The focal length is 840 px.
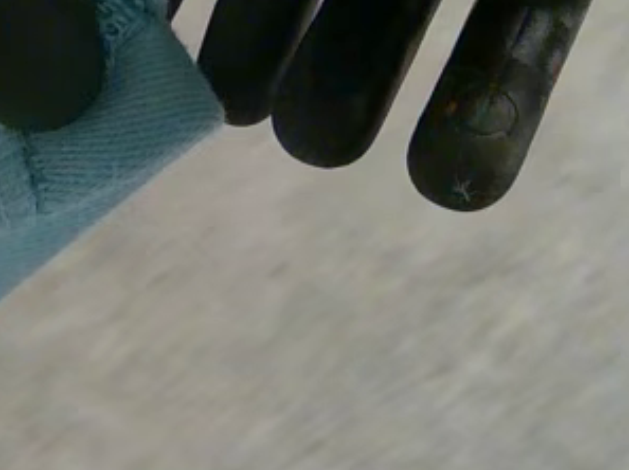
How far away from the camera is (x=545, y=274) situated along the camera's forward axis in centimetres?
65.7

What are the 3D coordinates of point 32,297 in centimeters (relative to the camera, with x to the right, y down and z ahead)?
(-19.2, 4.3, 55.5)

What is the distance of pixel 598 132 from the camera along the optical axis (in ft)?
2.155

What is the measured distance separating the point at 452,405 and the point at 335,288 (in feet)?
0.417

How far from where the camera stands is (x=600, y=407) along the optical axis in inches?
26.69

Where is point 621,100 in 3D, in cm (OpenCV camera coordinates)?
(23.0, -10.3, 65.9)

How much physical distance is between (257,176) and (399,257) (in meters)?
0.122

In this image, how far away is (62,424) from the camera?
1.864 ft

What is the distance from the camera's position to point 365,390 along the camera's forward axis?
2.064 ft

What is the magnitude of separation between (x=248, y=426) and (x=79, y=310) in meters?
0.148

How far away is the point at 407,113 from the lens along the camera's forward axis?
621 mm

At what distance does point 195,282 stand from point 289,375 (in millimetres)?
97

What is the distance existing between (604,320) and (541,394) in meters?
0.075

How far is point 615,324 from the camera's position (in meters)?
0.675

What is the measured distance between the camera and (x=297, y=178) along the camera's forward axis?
603mm

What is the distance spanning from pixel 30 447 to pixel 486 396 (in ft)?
1.100

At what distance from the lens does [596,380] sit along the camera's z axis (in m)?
0.675

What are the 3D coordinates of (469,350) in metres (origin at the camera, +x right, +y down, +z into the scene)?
(0.113, 0.085, 0.648)
